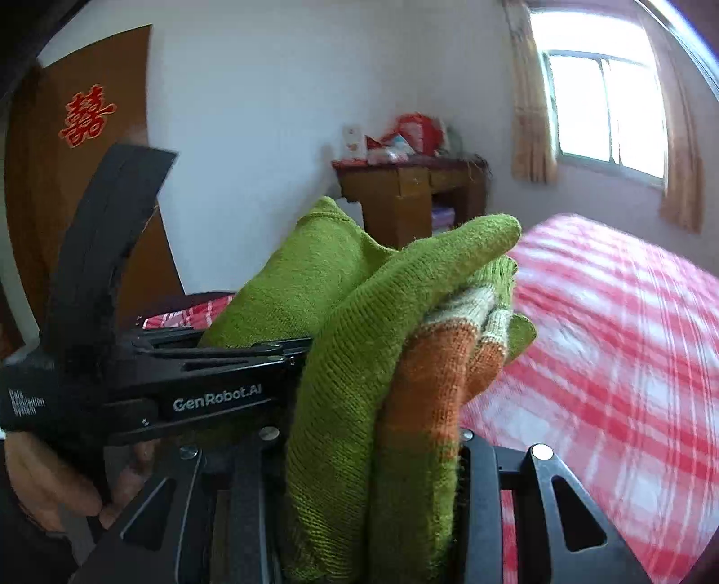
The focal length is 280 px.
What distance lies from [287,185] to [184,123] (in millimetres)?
780

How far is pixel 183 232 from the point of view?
4.145ft

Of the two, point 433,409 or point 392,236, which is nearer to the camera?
point 433,409

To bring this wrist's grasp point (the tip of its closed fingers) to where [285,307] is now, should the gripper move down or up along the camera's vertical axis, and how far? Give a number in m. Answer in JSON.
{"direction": "up", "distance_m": 0.038}

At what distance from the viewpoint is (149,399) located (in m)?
0.06

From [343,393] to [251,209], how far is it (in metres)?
1.67

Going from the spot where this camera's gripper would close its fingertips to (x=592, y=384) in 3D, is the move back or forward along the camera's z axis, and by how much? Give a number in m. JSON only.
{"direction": "forward", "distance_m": 0.100}

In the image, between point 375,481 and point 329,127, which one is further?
point 329,127

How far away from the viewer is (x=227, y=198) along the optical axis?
1356mm

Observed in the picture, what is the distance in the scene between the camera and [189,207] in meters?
1.24

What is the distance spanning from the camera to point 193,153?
112.1 centimetres

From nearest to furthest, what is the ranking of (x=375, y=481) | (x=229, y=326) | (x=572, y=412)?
(x=375, y=481), (x=229, y=326), (x=572, y=412)

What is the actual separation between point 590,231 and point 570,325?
81.5 centimetres

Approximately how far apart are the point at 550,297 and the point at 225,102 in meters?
1.74

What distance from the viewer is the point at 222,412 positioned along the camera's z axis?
8.1 centimetres

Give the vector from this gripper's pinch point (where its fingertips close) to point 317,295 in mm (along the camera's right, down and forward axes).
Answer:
(-28, -45, 35)

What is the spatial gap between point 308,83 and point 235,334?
1919 mm

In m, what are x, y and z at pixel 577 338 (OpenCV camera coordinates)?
(0.296, 0.040, 0.296)

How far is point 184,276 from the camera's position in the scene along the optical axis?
4.456 feet

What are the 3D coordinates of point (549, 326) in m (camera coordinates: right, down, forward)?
(0.261, 0.024, 0.322)

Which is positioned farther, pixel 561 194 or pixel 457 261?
pixel 561 194

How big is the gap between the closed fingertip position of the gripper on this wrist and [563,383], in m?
0.25

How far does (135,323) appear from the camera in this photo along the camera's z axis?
0.45m

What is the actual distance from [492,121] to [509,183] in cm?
54.5

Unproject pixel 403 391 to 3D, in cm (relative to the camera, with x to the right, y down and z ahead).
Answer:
(1.1, 2.2, 7.0)

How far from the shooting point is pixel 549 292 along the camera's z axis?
0.40 m

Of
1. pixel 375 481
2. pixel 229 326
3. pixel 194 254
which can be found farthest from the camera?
pixel 194 254
